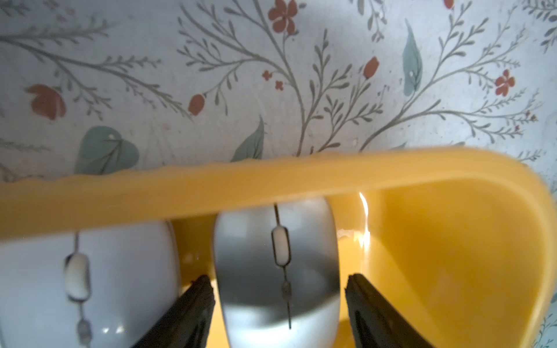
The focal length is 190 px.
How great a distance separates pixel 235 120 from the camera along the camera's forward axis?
87 mm

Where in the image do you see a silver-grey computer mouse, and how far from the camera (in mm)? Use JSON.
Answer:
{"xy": [271, 271], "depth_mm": 77}

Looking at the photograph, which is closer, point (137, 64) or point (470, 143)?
point (137, 64)

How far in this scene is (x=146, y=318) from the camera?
0.070 meters

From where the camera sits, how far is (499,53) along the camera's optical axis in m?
0.109

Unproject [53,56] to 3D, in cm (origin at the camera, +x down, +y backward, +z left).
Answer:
(-3.9, -6.9, 7.9)

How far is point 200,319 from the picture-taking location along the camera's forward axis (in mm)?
83

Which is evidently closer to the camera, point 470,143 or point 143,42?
point 143,42

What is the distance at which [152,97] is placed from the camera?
0.256 feet

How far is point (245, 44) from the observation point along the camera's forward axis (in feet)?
0.265

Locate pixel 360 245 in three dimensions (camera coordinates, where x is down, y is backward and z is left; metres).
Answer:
(0.039, -0.113, -0.048)

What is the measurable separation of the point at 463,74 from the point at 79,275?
0.191 meters

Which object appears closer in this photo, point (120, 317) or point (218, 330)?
point (120, 317)

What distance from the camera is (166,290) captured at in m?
0.073

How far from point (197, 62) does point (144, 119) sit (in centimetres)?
3.1

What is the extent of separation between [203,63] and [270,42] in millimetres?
29

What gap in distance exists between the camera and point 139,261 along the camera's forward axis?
0.068 meters

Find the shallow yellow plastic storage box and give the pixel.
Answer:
[271,181]

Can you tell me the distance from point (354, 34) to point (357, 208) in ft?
0.262
